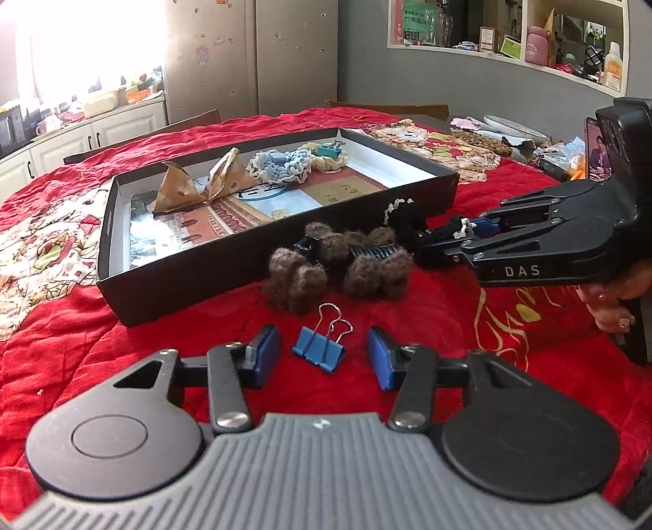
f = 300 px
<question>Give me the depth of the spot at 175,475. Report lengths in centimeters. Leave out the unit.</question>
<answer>4.0</answer>
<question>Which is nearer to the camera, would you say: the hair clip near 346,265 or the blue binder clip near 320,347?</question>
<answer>blue binder clip</answer>
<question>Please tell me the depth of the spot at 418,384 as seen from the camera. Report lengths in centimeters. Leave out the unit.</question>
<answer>7.5</answer>
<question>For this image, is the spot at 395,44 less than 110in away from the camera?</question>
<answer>yes</answer>
